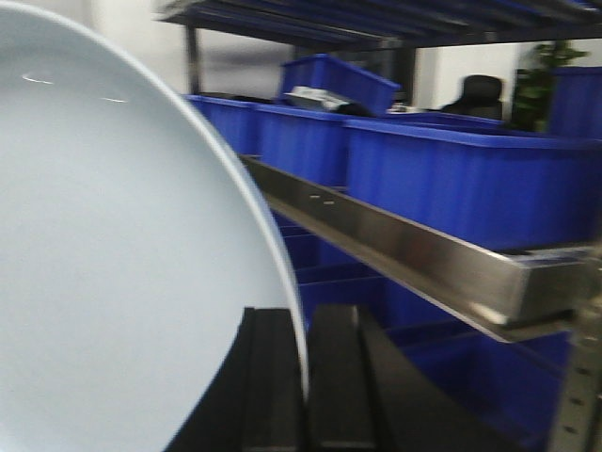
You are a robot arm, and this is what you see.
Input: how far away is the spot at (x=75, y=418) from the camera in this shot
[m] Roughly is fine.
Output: about 0.16 meters
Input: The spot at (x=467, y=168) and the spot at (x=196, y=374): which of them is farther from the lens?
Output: the spot at (x=467, y=168)
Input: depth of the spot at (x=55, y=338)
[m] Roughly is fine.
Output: about 0.16 meters
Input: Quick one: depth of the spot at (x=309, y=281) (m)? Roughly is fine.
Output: about 1.59 meters
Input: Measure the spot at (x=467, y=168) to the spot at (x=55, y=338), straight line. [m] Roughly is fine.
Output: about 0.63 meters
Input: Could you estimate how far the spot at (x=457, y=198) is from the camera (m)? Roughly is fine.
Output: about 0.69 meters
